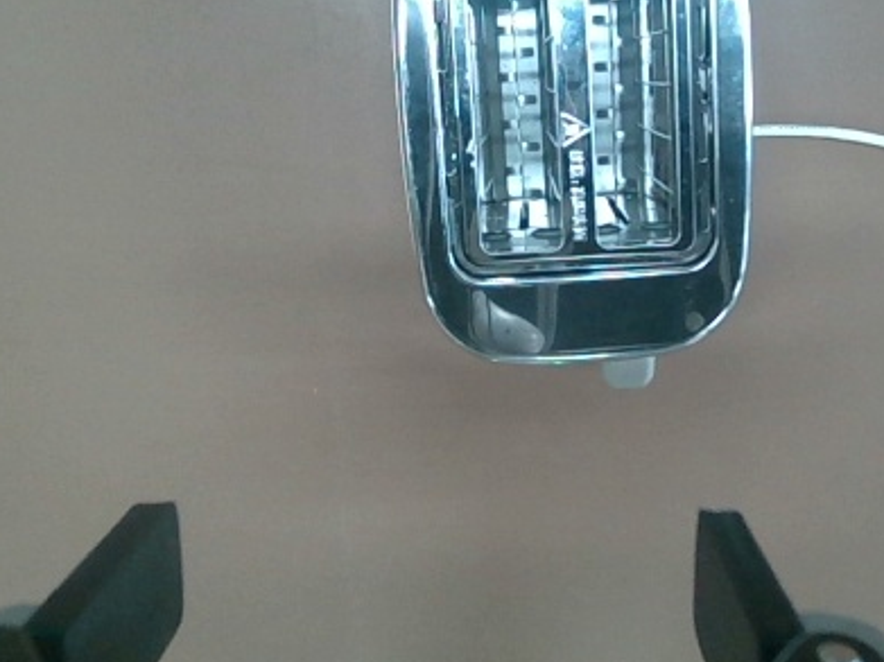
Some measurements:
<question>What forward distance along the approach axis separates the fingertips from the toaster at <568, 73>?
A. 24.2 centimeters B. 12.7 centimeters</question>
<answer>A.</answer>
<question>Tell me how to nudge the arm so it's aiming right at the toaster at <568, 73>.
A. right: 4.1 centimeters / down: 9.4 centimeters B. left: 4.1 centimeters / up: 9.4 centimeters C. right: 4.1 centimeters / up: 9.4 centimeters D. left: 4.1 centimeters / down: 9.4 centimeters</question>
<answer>C.</answer>
